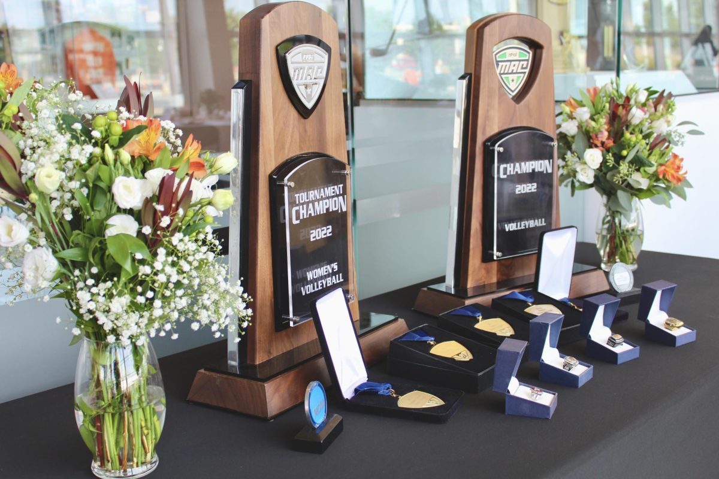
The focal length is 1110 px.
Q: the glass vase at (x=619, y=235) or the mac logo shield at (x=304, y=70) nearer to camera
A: the mac logo shield
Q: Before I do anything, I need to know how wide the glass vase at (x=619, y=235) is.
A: approx. 0.08 metres
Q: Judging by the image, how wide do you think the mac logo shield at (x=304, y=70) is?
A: approx. 0.07 metres
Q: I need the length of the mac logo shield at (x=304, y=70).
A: approx. 0.11 metres
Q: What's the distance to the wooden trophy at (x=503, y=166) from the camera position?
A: approx. 1.82 metres
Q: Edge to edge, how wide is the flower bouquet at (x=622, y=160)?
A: approx. 0.25 metres
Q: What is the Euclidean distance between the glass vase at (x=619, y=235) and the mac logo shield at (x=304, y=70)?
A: approx. 0.71 metres
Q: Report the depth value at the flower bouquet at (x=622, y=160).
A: approx. 1.88 metres
